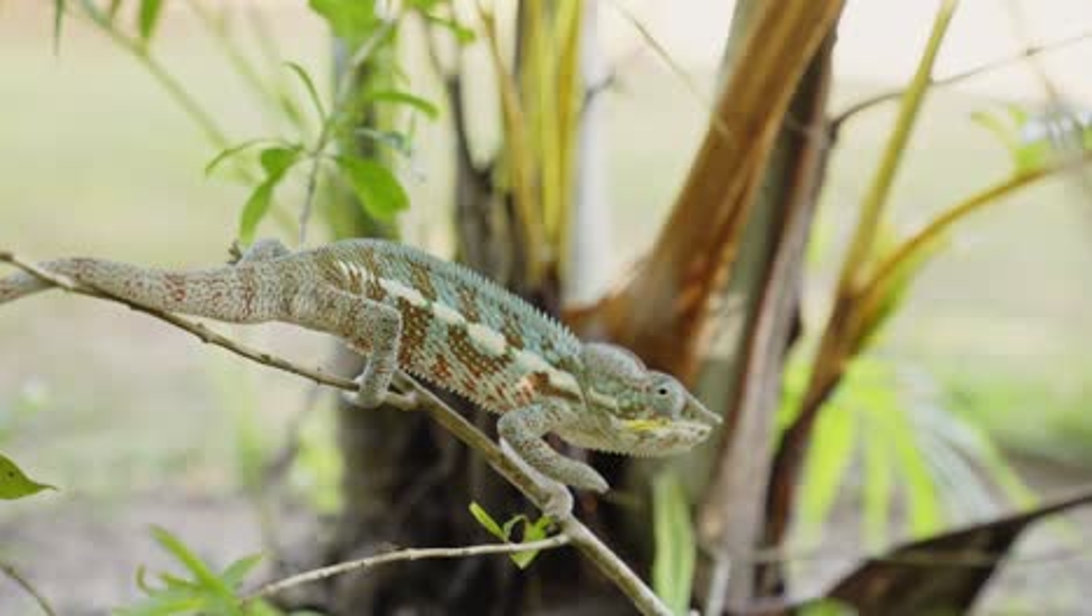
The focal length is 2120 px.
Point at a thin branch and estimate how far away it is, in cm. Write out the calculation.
Pixel: (404, 556)
Endpoints: (248, 596), (568, 537)
Size in pixels = √((568 − 248)² + (596 − 537)²) = 325 px
True size ≈ 10.5 cm
Distance from the camera = focal length × true size ÷ size in pixels = 2120 × 10.5 ÷ 325 = 68.5 cm
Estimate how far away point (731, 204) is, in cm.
90.1
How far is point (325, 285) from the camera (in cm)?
69.0
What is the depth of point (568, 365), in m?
0.678
